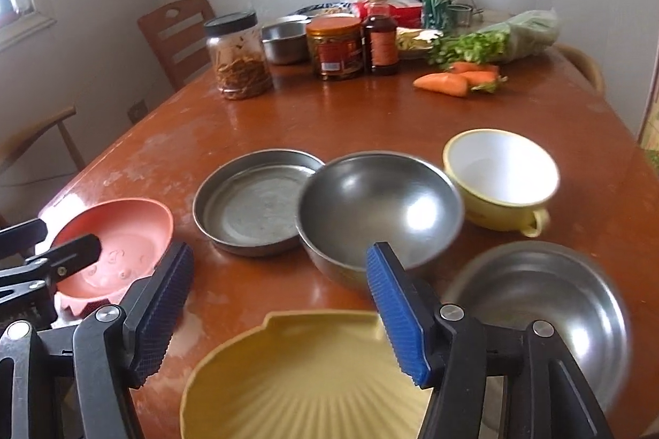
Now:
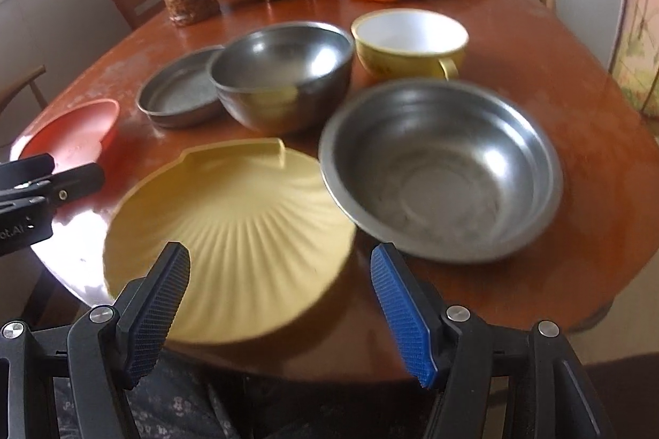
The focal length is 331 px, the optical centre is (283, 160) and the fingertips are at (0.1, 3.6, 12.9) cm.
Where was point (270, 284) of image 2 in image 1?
out of view
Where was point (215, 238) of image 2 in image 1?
[306, 411]
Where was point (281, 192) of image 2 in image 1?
[377, 368]
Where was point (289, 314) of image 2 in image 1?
out of view
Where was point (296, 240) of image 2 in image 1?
[391, 421]
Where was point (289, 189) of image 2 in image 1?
[386, 365]
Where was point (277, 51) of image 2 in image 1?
[367, 187]
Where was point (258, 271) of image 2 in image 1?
out of view
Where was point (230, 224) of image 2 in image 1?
[321, 397]
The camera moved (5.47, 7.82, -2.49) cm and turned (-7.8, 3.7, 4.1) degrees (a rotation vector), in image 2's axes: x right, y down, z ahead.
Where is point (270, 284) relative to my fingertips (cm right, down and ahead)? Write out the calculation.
In image 1: out of view, so can't triangulate
Depth by eye ≈ 17.0 cm
Right of the camera ≈ -0.7 cm
Down from the camera ≈ 6.7 cm
From the fingertips = (right, down, depth) - fingertips = (-0.7, 6.7, 17.0) - (0.1, 3.6, 12.9) = (-0.8, 3.1, 4.1) cm
Would closing now pinch that exact spot? no
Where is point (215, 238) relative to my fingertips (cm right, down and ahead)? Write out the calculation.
In image 1: (306, 411)
Lens distortion: too large to triangulate
Depth by eye ≈ 19.7 cm
Right of the camera ≈ -4.2 cm
Down from the camera ≈ 4.8 cm
From the fingertips = (right, down, depth) - fingertips = (-4.2, 4.8, 19.7) - (0.1, 3.6, 12.9) = (-4.3, 1.2, 6.8) cm
Would closing now pinch that exact spot? no
